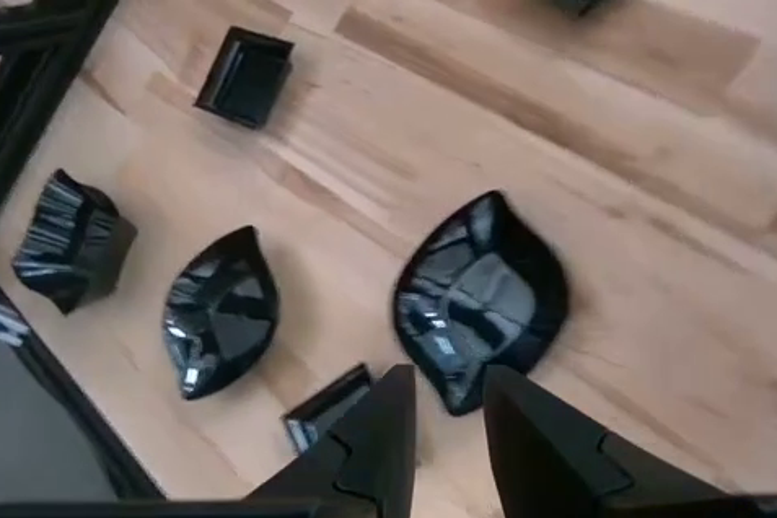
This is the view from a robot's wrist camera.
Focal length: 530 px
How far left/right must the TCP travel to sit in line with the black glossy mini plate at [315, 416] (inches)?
Best guess: 2.5 inches left.

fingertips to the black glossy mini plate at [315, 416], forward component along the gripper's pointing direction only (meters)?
The black glossy mini plate at [315, 416] is 0.159 meters ahead.

